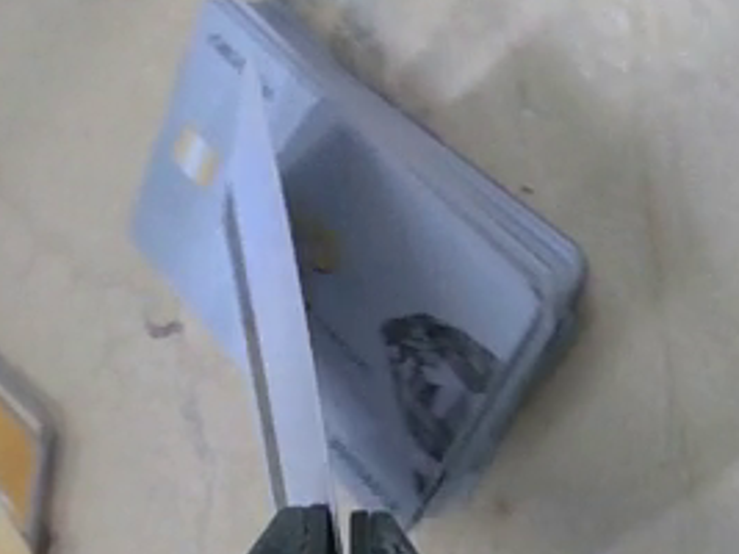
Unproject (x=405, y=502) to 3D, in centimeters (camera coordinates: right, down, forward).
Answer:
(0.6, 3.7, 19.7)

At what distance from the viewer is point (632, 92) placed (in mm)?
175

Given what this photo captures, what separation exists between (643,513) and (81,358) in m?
0.15

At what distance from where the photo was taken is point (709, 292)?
17.1cm

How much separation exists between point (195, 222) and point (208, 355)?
39 mm

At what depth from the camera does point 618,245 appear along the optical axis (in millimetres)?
180

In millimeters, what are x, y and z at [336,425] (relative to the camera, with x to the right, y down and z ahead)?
(-6, 26, 206)

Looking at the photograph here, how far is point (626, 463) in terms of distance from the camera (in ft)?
0.61

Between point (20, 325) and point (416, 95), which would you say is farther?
point (20, 325)

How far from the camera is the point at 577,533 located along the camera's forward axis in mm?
194

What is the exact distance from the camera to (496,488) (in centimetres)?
20.4

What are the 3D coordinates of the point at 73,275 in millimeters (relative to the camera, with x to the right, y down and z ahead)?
(-70, 0, 285)

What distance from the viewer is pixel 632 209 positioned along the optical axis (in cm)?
17.8

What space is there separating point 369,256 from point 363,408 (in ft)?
0.09

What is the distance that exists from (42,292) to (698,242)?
178 mm

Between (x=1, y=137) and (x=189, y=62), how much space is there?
99 mm

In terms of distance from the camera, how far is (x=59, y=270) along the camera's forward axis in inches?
11.35

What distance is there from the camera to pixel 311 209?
0.663ft

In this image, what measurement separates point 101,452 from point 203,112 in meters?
0.11
